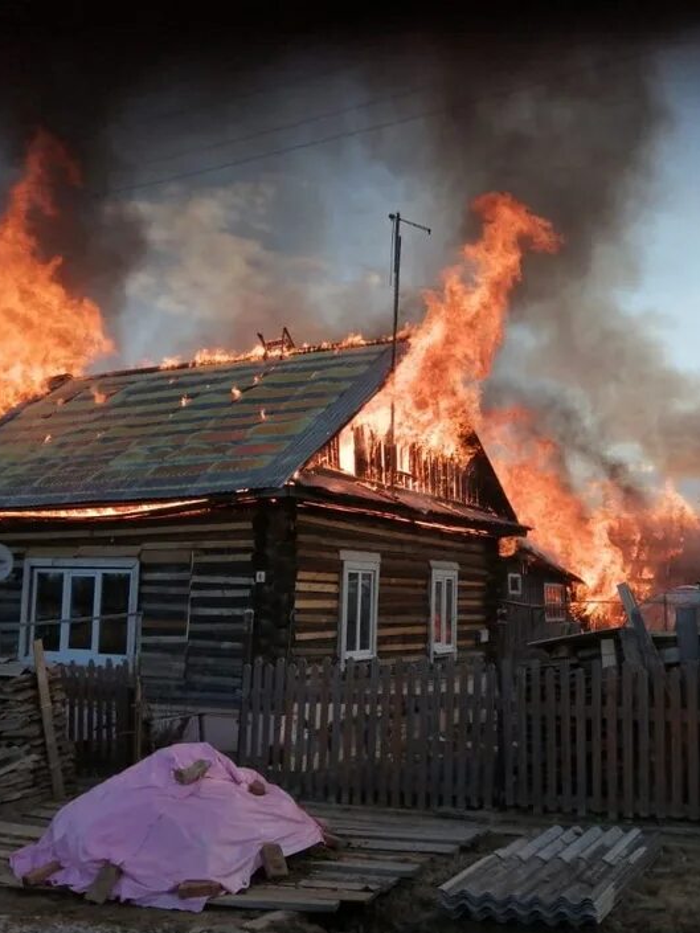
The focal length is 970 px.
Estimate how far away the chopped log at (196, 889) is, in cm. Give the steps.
Opposite edges: (174, 891), (224, 889)
Actual size ≈ 33.2 cm
Size in pixels = sqrt((224 - 174)^2 + (891 - 889)^2) = 50 px
Distance from the camera = focal length * actual size / size in pixels = 970 * 33.2 / 50 = 644.1 cm
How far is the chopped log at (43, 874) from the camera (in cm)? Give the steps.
Opposite edges: (22, 884), (60, 866)
Actual size ≈ 29.8 cm
Size in pixels = sqrt((60 - 22)^2 + (884 - 866)^2) = 42 px
Distance from the camera = focal length * actual size / size in pixels = 970 * 29.8 / 42 = 688.2 cm
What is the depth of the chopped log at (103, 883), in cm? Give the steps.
Opposite edges: (116, 865), (94, 903)
Actual size ≈ 30.5 cm
Size in pixels = sqrt((116 - 94)^2 + (903 - 865)^2) = 44 px
Distance from the camera = focal length * actual size / size in pixels = 970 * 30.5 / 44 = 672.4 cm
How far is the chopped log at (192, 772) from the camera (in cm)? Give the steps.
Opposite edges: (175, 780), (210, 764)
Actual size ≈ 28.3 cm
Size in pixels = sqrt((210 - 175)^2 + (780 - 764)^2) = 38 px
Distance from the camera = focal length * actual size / size in pixels = 970 * 28.3 / 38 = 722.4 cm
